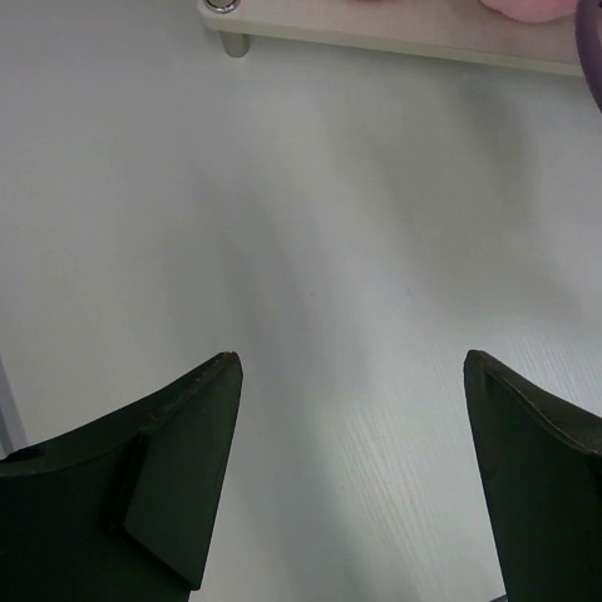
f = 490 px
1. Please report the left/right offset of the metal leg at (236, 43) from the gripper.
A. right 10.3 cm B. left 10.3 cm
B. left 10.3 cm
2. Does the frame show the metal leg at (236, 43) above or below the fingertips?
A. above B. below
A. above
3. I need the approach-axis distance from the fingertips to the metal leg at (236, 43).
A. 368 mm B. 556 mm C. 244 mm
A. 368 mm
